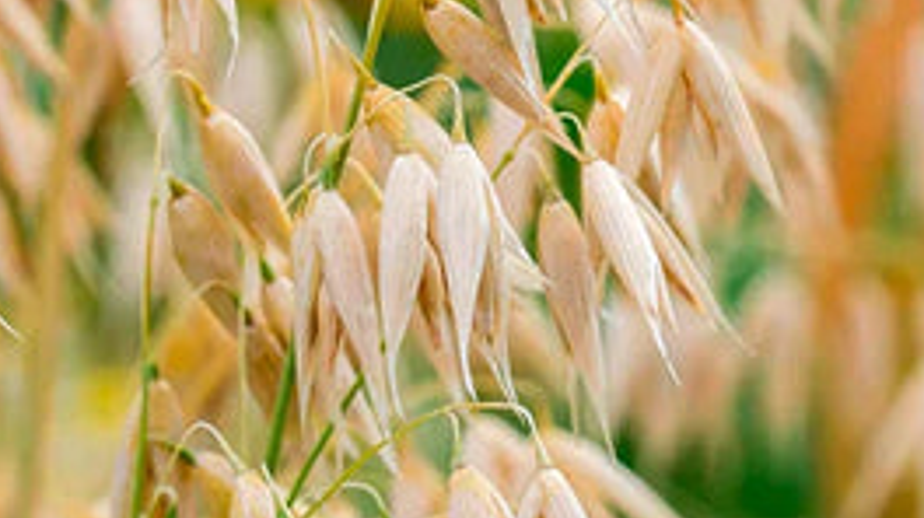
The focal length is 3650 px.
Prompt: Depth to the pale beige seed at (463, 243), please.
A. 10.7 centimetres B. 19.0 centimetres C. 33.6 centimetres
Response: C. 33.6 centimetres

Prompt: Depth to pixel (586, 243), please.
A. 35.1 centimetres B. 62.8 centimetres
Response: A. 35.1 centimetres

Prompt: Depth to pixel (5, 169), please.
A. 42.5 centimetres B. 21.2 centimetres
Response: A. 42.5 centimetres

